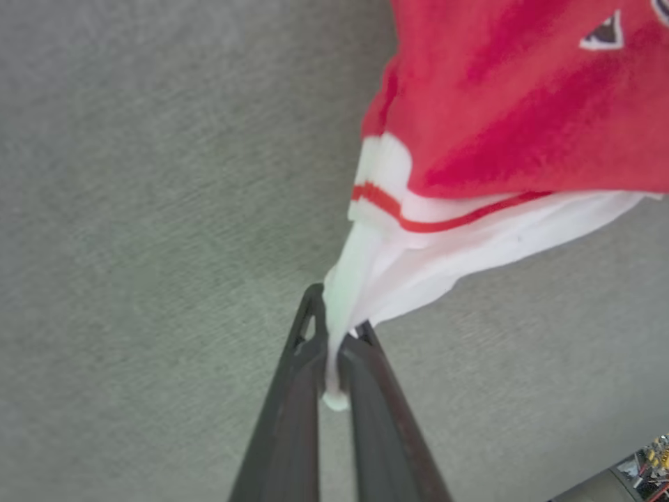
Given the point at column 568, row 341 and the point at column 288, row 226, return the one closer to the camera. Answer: point at column 288, row 226
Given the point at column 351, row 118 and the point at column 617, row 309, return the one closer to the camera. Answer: point at column 351, row 118
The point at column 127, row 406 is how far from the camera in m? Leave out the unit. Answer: 0.154
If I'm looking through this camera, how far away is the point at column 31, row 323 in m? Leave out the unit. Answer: 0.138
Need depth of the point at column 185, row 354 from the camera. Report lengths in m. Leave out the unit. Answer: 0.152
